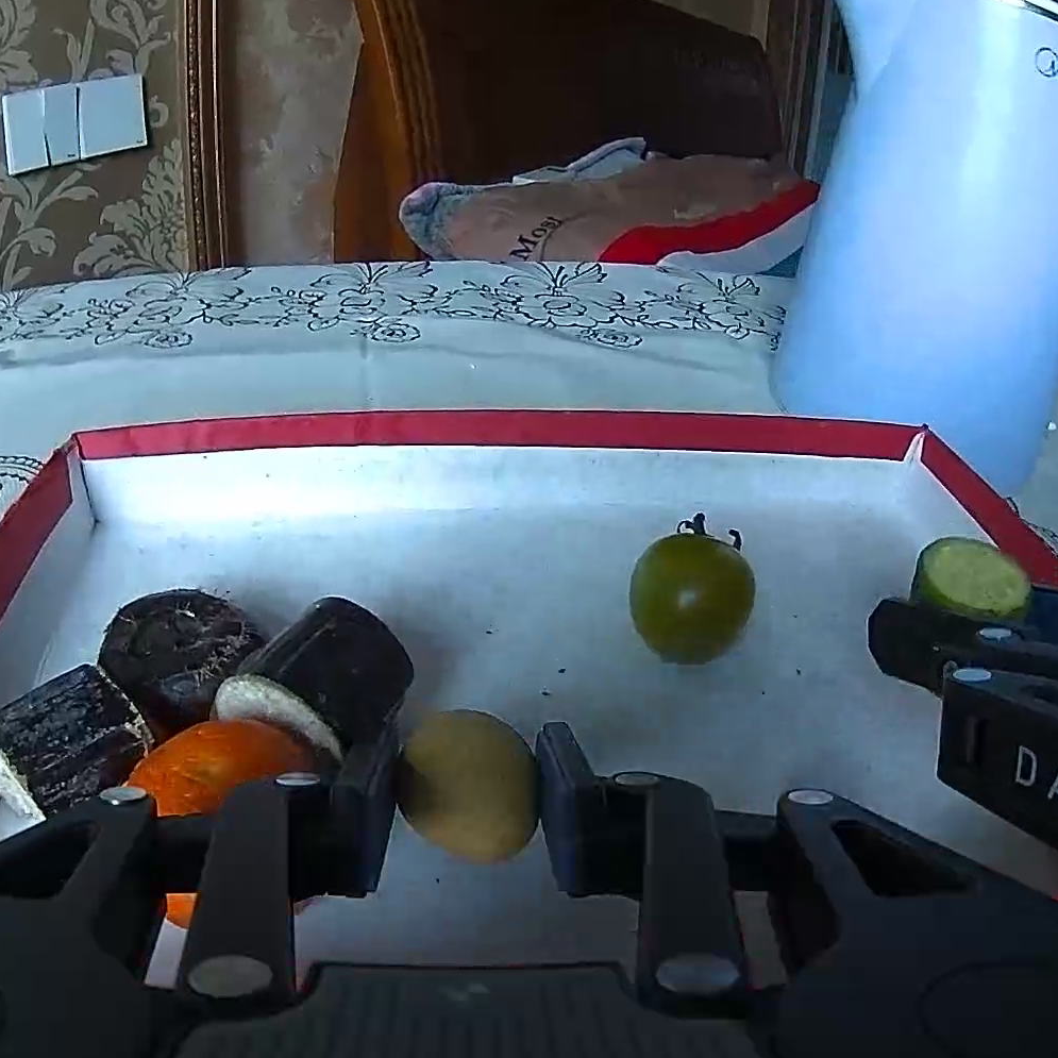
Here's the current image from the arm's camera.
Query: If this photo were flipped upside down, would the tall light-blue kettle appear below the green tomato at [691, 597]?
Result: Yes
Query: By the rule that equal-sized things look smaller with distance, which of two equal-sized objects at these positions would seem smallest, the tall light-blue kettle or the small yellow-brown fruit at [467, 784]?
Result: The tall light-blue kettle
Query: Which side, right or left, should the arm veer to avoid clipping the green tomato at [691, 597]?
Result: Left
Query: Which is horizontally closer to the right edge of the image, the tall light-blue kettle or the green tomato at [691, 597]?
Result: The tall light-blue kettle
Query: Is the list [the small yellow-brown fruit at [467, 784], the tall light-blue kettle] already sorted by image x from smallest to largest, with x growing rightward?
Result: Yes
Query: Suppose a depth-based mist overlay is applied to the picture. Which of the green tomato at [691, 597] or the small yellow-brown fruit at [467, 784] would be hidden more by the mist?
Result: The green tomato
